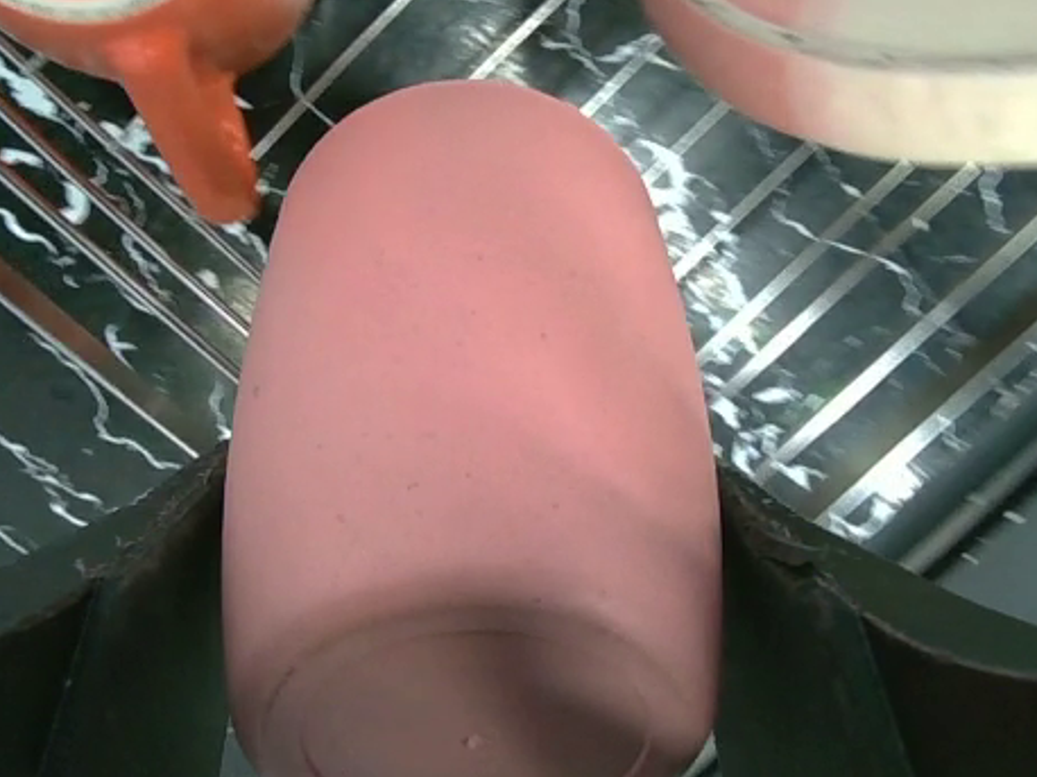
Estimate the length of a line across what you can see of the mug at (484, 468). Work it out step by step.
Real span: about 6.0 cm
Endpoints: (229, 468), (714, 468)
Apparent span = 714 - 229 = 485 px
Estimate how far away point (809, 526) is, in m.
0.11
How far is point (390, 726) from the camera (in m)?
0.10
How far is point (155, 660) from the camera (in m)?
0.10
